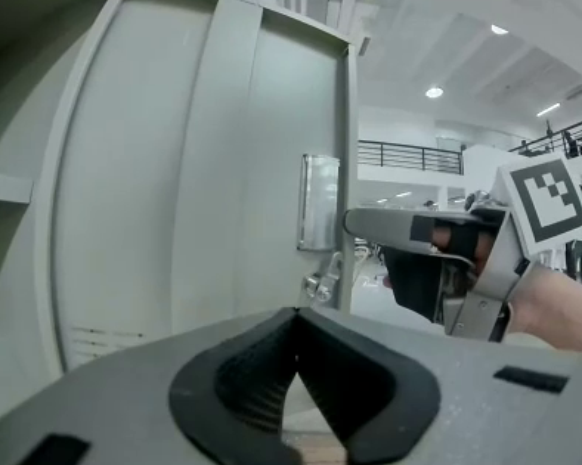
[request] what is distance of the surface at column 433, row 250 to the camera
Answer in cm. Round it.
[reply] 15 cm
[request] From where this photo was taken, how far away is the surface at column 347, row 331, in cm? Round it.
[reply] 9 cm
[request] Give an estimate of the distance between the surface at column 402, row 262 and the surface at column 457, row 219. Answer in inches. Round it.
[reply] 3 in
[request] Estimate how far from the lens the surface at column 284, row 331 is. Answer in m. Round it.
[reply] 0.10 m
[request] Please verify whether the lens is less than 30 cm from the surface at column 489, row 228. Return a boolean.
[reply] true
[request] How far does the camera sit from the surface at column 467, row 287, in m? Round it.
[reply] 0.15 m
